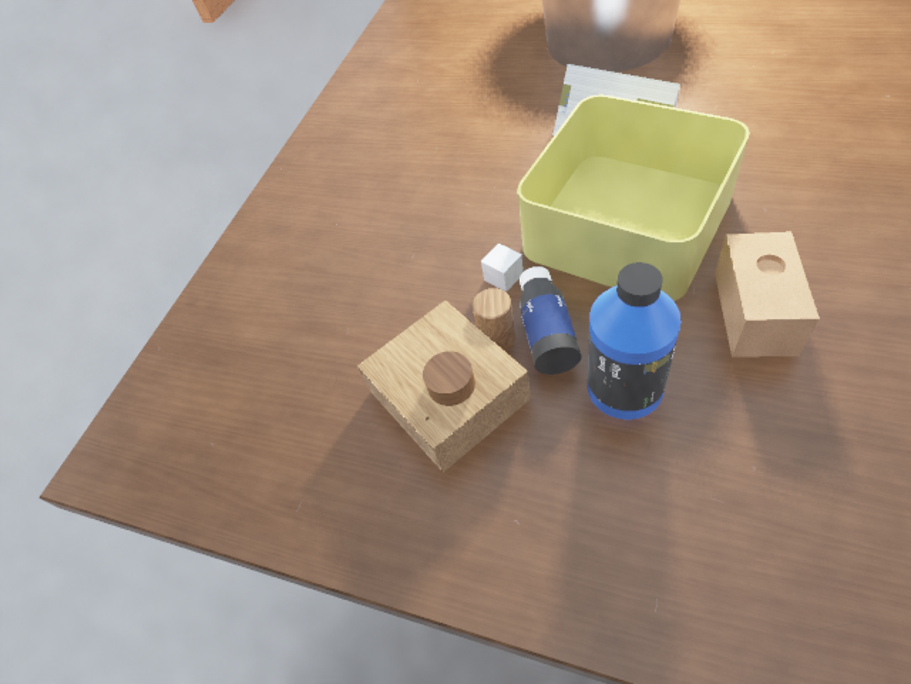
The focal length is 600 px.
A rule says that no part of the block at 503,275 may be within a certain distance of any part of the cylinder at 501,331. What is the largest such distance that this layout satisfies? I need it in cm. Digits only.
4.3
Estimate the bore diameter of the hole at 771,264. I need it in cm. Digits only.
2.3
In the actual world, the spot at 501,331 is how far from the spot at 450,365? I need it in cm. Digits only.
7.4
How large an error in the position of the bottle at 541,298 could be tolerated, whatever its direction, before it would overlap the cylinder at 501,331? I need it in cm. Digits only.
0.9
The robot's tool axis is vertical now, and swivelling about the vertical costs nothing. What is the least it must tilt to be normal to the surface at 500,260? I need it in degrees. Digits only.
1
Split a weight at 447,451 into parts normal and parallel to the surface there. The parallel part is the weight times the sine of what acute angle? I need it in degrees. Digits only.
90
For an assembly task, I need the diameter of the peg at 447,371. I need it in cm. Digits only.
4.1
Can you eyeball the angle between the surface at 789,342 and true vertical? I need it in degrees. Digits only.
0
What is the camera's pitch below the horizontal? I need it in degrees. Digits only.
54
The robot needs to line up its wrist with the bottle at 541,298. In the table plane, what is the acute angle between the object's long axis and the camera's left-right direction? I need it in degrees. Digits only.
83
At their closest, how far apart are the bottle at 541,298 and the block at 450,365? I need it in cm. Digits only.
1.8
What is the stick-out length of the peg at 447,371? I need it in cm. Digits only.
2.0
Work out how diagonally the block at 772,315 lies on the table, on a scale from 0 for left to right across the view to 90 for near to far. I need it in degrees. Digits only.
85
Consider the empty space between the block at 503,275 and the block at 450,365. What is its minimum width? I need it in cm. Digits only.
6.7
